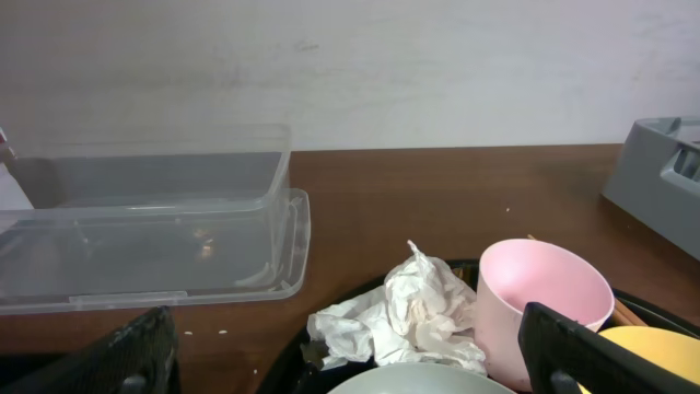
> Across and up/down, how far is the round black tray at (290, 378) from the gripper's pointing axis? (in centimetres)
left 4.2 centimetres and down 15.1 centimetres
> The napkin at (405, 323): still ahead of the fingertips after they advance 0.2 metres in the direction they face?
no
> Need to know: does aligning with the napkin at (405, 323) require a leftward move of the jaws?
no
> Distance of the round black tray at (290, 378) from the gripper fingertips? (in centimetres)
18.5 centimetres
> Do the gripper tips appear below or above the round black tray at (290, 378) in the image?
above
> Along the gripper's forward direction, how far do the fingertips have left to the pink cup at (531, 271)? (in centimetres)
14.0 centimetres
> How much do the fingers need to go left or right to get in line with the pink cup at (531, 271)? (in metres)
right 0.133 metres
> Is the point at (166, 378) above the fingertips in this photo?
no
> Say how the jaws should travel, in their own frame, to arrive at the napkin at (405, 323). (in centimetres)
right 4.0 centimetres, down 12.0 centimetres and forward 11.8 centimetres
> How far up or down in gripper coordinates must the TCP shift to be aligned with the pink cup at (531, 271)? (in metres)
down 0.092 metres
